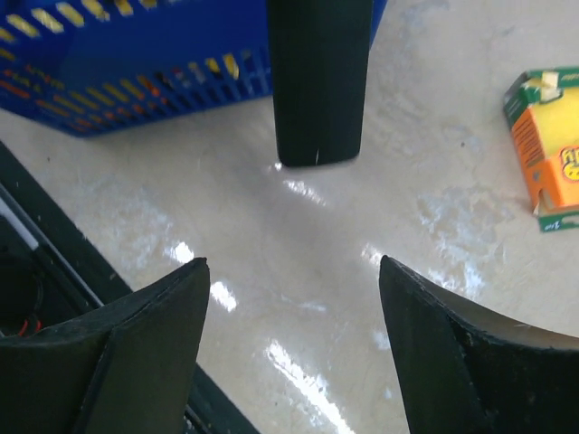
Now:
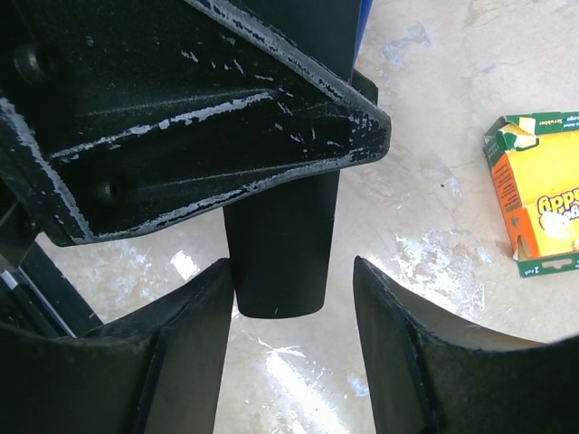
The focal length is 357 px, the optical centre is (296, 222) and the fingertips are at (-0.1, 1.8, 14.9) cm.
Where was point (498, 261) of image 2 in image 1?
[519, 217]
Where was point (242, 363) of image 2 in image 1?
[265, 319]
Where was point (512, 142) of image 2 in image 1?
[535, 95]
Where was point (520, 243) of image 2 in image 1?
[542, 197]
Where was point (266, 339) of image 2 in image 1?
[289, 295]
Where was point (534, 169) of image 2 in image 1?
[557, 122]
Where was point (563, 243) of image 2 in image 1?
out of view
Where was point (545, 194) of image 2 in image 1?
[569, 146]
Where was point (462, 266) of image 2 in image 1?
[483, 222]
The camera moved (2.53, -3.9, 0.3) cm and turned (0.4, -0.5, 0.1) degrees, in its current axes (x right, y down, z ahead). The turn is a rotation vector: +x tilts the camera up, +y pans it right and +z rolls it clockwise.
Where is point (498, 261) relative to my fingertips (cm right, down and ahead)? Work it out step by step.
In image 1: (519, 217)
Lens distortion: small
Without the rotation = (519, 217) rotated by (-0.4, 0.5, -0.1) degrees = (523, 219)
Disparity in y = 219 − 261 = -42 px
Pixels from centre = 219 − 222 = -3 px
Depth = (focal length × move down − pixels from centre × move ahead) / disparity = (357 × (-3.9) − (-3) × 0.3) / (-42) = (-1392.3 − (-0.9)) / (-42) = -1391.4 / (-42) = 33.1 cm
Right of the camera ≈ 19.0 cm
Down from the camera ≈ 3.7 cm
Offset = (right, down, depth) − fingertips = (19.0, 3.7, 33.1) − (-0.1, 1.8, 14.9) = (19.1, 1.9, 18.2) cm
Would the fingertips close on that exact spot? no
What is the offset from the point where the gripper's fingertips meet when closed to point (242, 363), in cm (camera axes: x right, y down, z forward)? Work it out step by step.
In image 1: (265, 319)
Lens distortion: small
Without the rotation = (265, 319) rotated by (-0.4, 0.5, -0.1) degrees = (268, 322)
Disparity in y = 322 − 363 = -41 px
Pixels from centre = 322 − 222 = 100 px
Depth = (focal length × move down − pixels from centre × move ahead) / disparity = (357 × (-3.9) − 100 × 0.3) / (-41) = (-1392.3 − 30) / (-41) = -1422.3 / (-41) = 34.7 cm
Right of the camera = (x − centre x) × depth / focal length = (242 − 296) × 34.7 / 357 = -5.2 cm
Down from the camera = (y − centre y) × depth / focal length = (363 − 222) × 34.7 / 357 = 13.7 cm
Offset = (right, down, depth) − fingertips = (-5.2, 13.7, 34.7) − (-0.1, 1.8, 14.9) = (-5.1, 11.9, 19.8) cm
Would the fingertips close on that exact spot? no
